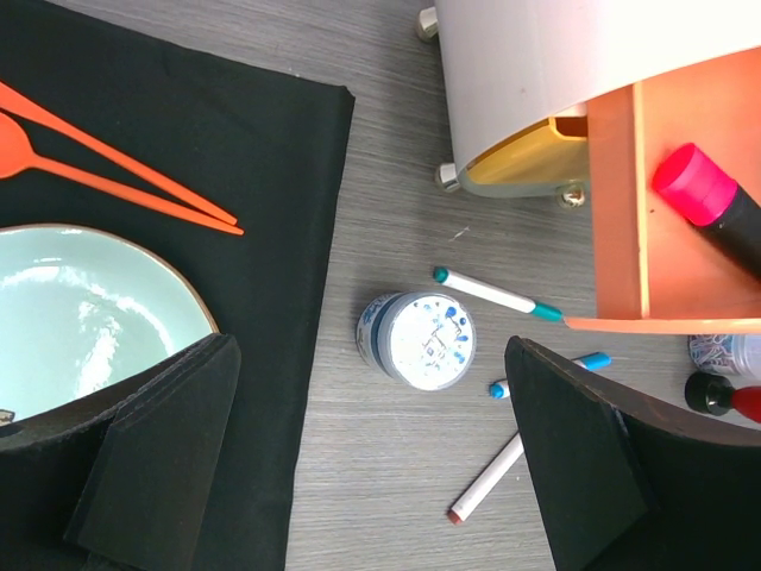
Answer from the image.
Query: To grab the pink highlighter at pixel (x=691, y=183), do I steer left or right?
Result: right
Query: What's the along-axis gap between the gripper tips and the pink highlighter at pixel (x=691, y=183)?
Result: 0.09m
